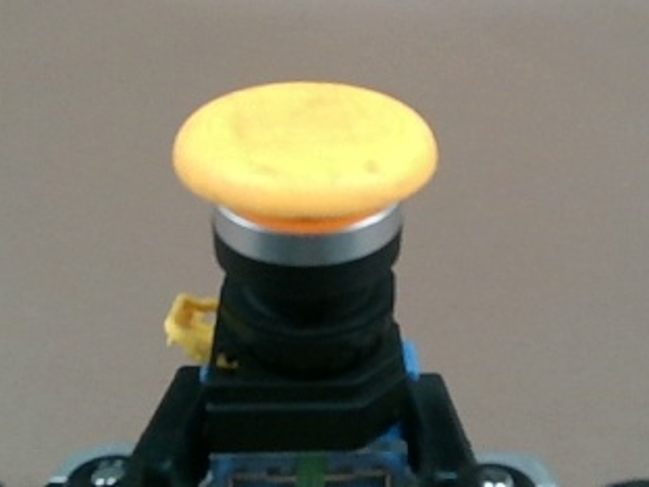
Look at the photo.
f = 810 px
In camera coordinates, the orange cap has a depth of 11.8 cm.
The orange cap has a width of 4.0 cm.
